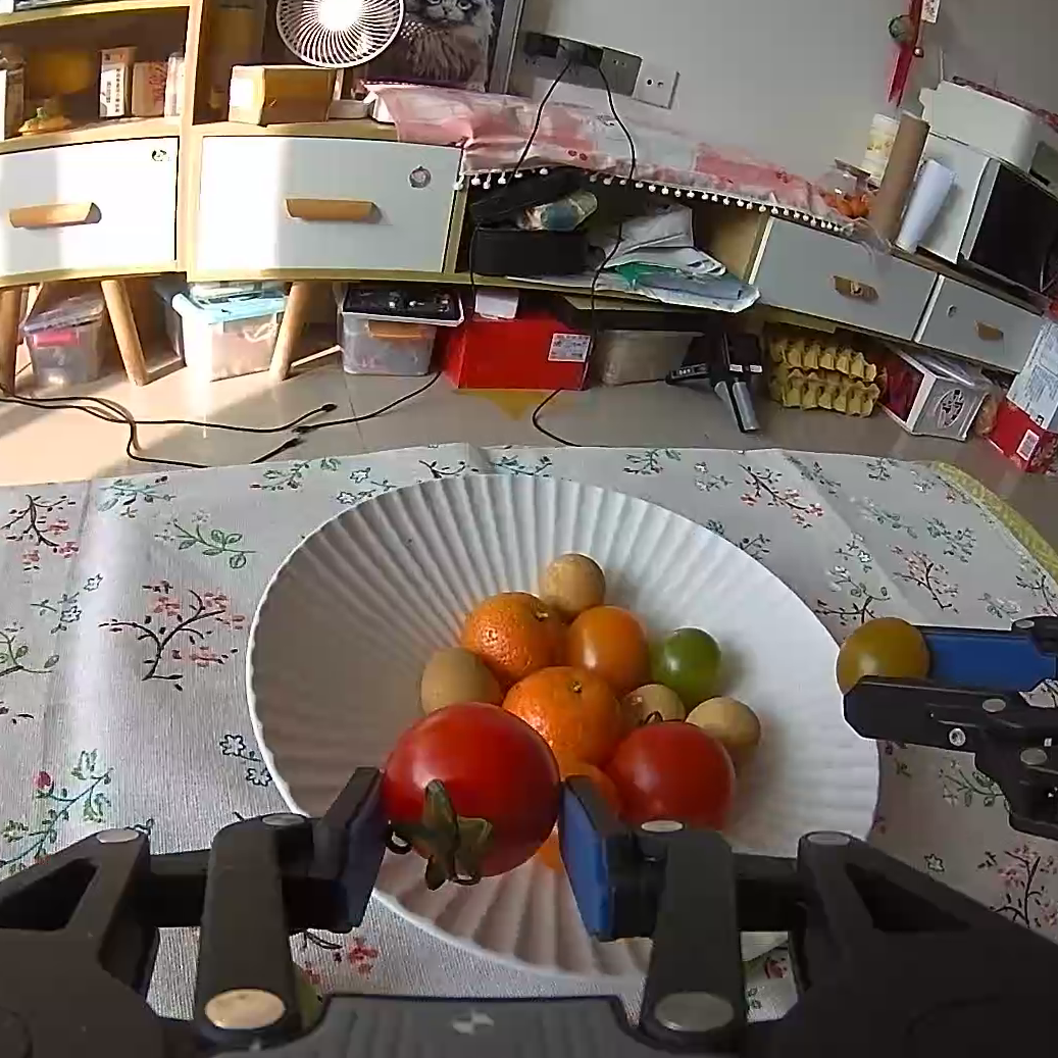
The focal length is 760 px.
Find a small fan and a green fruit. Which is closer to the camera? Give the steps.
Small fan: at (338, 6), depth ≈ 81.2 cm
Green fruit: at (689, 655), depth ≈ 25.4 cm
Comparison: 25.4 < 81.2
Closer to the camera: green fruit
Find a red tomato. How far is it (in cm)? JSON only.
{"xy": [672, 770], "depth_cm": 20.2}
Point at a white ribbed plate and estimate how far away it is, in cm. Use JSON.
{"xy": [378, 591], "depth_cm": 26.4}
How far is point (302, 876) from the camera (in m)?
0.098
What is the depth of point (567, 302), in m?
1.112
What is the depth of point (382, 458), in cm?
37.3
